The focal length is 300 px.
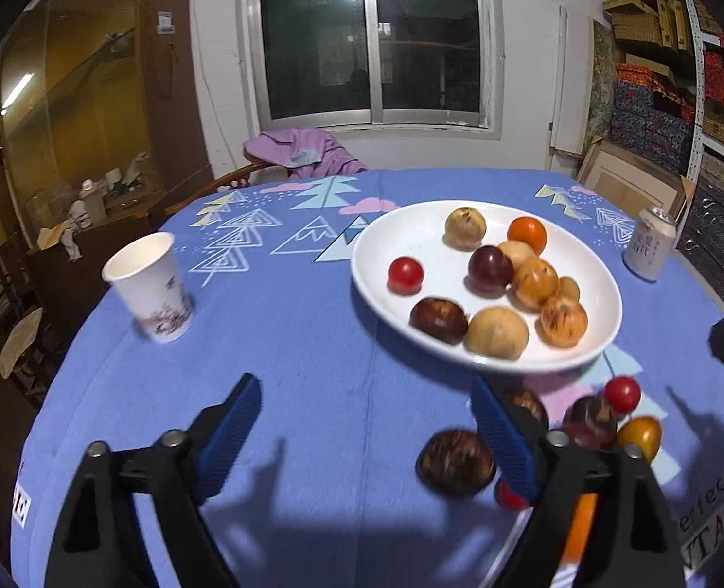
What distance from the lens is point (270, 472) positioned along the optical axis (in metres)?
0.15

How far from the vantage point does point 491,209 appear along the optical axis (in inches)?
13.12

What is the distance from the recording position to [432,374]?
0.650 feet

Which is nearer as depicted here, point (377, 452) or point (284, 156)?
point (377, 452)

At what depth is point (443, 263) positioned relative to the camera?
0.956 ft

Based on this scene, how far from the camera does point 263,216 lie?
1.384 ft

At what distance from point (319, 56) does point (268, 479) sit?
1.53 metres

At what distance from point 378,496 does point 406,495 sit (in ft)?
0.05

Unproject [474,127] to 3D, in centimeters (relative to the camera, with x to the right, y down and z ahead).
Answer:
(54.8, -81.7, 122.6)

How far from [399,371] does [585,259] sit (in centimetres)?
23.7

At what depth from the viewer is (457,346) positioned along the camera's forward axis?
19.7 cm

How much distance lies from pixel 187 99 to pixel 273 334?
4.191ft

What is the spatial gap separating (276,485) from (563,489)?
0.494 feet

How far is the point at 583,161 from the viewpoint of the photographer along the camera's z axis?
114.9 centimetres

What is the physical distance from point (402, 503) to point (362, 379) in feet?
0.29

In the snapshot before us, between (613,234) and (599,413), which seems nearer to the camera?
(599,413)

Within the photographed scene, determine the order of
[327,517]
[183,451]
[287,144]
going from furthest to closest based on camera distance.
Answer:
[287,144]
[327,517]
[183,451]

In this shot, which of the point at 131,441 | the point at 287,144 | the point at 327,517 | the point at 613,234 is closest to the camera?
the point at 327,517

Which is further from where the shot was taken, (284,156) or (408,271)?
(284,156)

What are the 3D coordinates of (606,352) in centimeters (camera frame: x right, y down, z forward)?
(21.2, 5.0, 19.2)

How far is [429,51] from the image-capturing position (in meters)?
1.04

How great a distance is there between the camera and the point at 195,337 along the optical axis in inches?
9.41

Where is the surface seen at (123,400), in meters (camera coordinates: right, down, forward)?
(-0.198, 0.087, 0.177)
